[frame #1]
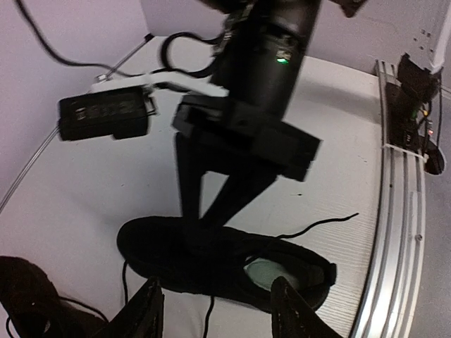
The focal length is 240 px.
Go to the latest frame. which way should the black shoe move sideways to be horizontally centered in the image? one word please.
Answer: Right
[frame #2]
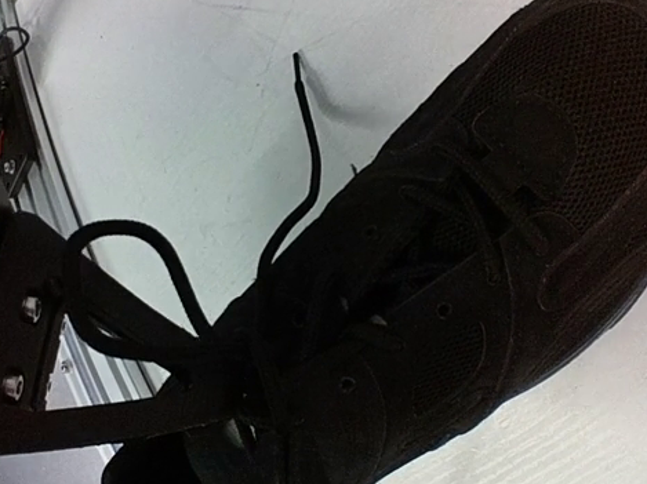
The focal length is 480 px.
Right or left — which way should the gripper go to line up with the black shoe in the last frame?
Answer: Right
